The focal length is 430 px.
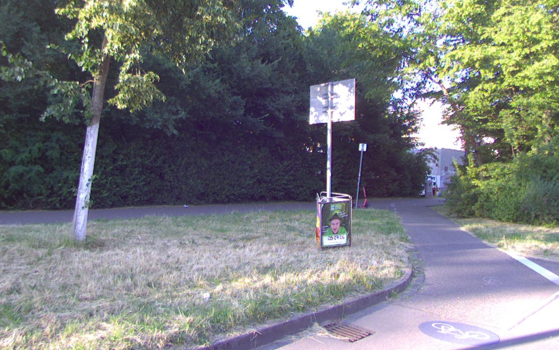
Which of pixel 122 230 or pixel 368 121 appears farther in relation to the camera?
pixel 368 121

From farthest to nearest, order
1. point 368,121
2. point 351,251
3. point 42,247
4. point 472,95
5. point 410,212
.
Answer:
point 368,121, point 410,212, point 472,95, point 351,251, point 42,247

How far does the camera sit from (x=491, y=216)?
673 inches

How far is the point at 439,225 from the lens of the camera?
1429 cm

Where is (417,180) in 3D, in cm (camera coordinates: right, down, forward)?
(1077, 42, 3568)

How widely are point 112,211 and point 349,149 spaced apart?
640 inches

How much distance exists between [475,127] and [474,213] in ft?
13.8

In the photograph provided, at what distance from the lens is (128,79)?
5669mm

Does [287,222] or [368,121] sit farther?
[368,121]

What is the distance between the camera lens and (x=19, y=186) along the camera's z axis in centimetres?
1352

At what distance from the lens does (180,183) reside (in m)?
18.6

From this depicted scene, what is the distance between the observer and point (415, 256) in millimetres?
8491

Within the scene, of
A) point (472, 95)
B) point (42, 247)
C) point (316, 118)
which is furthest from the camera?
point (472, 95)

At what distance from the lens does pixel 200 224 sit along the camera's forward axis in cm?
1101

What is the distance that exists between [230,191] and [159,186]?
382 cm

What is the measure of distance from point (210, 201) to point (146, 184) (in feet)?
11.1

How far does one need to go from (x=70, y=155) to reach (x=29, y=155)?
1526mm

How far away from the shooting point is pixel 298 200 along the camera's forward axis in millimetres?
24068

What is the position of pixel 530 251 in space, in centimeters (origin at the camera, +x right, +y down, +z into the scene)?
(526, 157, 980)

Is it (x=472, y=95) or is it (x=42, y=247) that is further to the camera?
(x=472, y=95)

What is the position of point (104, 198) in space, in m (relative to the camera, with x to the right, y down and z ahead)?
(-6.83, 0.89, 15.94)

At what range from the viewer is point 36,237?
733 centimetres

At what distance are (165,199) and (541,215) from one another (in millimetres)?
13626
